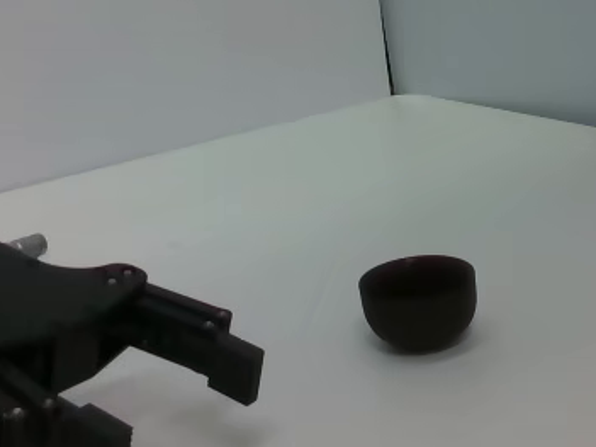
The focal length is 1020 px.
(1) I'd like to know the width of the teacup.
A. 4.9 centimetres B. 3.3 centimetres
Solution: A
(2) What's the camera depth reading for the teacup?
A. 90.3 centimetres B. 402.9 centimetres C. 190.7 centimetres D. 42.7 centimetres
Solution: D
